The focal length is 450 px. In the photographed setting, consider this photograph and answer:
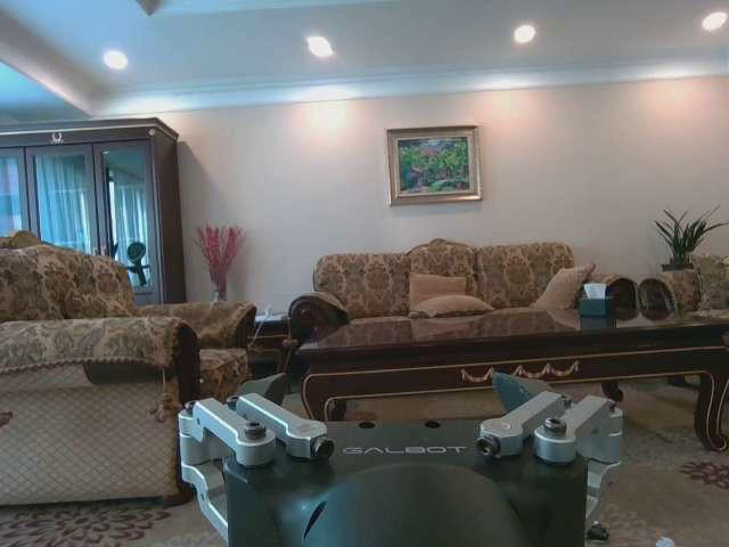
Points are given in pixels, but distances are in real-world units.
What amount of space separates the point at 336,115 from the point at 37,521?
3386mm

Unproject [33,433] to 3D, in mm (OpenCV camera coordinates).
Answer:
(-1165, 541, 1559)

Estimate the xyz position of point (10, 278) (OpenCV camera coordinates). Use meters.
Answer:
(-1.302, -0.002, 1.630)

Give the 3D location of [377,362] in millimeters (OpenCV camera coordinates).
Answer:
(44, 319, 1711)

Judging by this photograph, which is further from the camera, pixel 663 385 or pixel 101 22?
pixel 101 22

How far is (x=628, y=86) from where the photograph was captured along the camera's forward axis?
153.85 inches

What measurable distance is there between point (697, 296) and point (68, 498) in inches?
125.73

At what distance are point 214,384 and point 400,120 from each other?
290.9 centimetres

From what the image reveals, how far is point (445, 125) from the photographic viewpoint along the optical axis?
12.738 feet

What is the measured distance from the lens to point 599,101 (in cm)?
390.4

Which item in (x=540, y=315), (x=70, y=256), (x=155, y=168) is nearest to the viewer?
(x=70, y=256)

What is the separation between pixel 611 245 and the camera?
3884 millimetres

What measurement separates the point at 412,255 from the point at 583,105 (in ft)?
6.69

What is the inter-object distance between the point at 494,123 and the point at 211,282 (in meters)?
2.82

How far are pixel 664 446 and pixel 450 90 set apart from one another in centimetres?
316.2

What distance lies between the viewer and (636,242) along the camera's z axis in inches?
152.95

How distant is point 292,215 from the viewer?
12.743ft

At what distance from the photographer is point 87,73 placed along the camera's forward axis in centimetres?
360.9

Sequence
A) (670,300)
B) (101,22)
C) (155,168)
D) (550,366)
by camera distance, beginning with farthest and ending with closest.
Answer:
(155,168)
(101,22)
(670,300)
(550,366)

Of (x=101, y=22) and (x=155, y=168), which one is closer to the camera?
(x=101, y=22)

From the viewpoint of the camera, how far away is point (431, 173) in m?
3.89

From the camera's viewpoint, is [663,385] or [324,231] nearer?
[663,385]

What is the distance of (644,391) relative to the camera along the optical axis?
2610 millimetres
